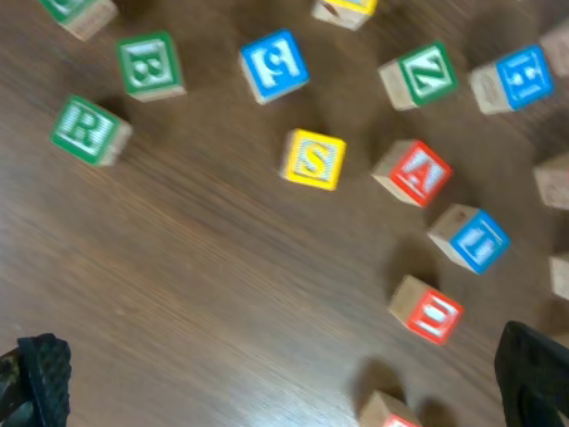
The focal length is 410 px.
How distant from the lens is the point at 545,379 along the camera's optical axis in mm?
74

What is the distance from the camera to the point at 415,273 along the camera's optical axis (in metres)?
0.295

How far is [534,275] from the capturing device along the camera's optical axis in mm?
308

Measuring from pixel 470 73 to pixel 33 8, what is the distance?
0.930ft

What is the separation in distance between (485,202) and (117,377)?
287 millimetres

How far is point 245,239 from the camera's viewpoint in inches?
10.86

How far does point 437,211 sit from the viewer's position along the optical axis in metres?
0.291

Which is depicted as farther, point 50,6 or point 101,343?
point 101,343

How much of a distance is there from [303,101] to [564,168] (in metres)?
0.178

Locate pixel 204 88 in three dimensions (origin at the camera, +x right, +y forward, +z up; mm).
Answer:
(-52, 259, 80)

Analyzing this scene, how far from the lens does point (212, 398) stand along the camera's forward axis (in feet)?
0.949

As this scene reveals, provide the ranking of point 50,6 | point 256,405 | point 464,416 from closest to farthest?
1. point 50,6
2. point 256,405
3. point 464,416

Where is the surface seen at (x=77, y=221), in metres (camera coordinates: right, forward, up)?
(-0.135, 0.260, -0.005)

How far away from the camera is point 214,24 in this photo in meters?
0.254

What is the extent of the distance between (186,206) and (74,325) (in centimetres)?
11.1

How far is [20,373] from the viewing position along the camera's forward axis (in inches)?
2.94

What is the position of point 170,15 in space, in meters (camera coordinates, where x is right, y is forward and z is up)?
(-0.071, 0.250, 0.123)

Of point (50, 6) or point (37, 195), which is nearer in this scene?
point (50, 6)

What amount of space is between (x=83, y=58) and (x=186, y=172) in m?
0.094

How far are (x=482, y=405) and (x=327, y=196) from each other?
0.205 meters

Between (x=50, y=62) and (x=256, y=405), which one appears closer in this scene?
(x=50, y=62)

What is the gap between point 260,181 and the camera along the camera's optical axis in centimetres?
27.2

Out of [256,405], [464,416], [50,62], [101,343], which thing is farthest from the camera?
[464,416]
